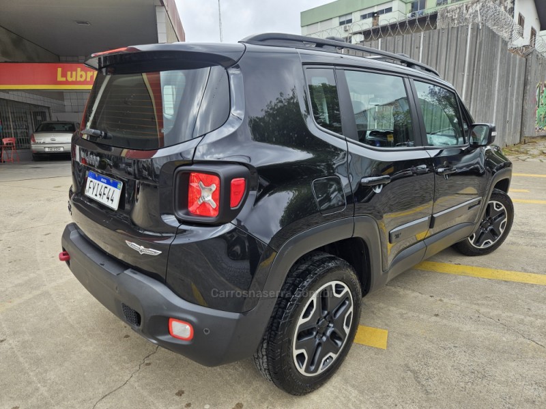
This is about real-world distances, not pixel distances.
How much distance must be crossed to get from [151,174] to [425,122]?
6.70ft

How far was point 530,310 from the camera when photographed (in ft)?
9.33

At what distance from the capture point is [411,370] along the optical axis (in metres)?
2.18

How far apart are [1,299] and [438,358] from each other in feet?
10.6

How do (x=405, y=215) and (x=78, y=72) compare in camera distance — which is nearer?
(x=405, y=215)

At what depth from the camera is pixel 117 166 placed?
5.99 ft

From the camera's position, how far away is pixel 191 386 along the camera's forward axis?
6.76 ft

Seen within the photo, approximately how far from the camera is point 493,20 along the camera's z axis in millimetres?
10367

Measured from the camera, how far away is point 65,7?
1152 centimetres

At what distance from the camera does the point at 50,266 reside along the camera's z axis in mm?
3641

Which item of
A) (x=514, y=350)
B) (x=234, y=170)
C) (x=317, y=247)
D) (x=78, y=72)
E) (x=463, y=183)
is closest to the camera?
(x=234, y=170)

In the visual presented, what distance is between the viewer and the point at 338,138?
2002 millimetres

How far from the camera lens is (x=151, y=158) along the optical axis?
1.66 meters

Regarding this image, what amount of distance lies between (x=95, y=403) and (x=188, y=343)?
0.76m

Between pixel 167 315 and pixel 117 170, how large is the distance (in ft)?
2.44

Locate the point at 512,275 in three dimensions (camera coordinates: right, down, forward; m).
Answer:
(2.20, 0.65, 3.47)

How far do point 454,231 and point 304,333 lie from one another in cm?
185

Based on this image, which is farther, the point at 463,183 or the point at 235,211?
the point at 463,183

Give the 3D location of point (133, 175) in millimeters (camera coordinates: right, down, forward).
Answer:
(-641, -133, 1738)

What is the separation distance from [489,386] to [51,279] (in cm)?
342

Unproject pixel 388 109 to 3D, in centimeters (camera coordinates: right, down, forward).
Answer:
(74, -61, 244)

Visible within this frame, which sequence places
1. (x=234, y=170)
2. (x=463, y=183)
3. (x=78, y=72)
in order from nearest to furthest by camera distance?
1. (x=234, y=170)
2. (x=463, y=183)
3. (x=78, y=72)

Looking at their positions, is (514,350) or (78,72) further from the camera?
(78,72)
